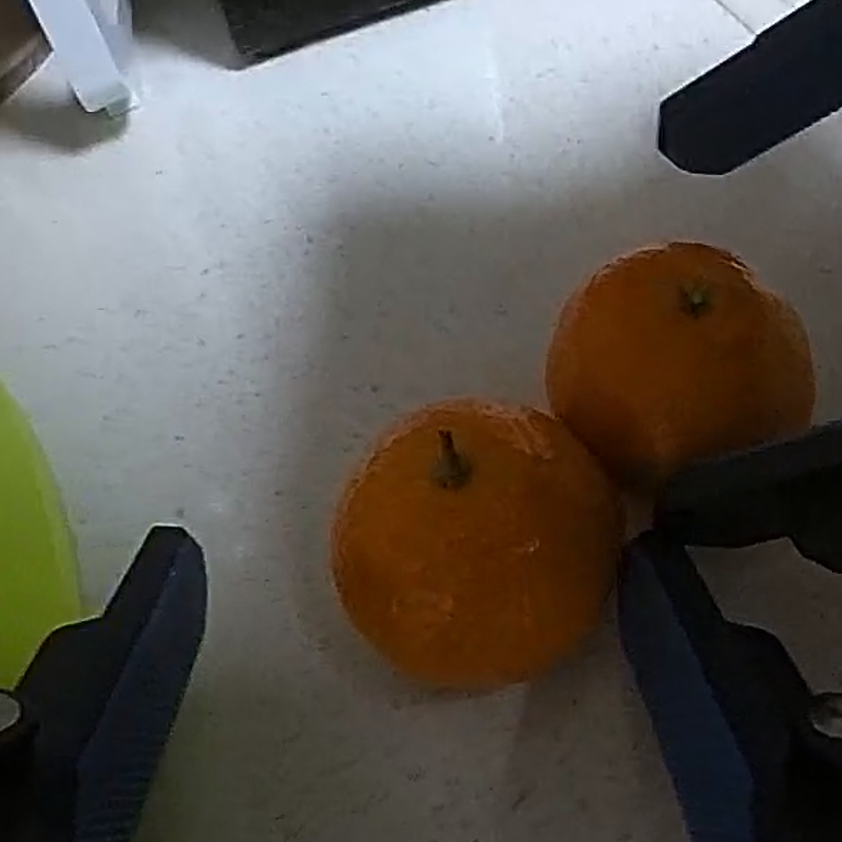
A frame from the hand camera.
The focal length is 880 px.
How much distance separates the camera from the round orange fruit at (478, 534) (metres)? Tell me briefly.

Looking through the camera, the round orange fruit at (478, 534) is about 0.105 metres away.

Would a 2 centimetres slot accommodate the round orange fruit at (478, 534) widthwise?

nope

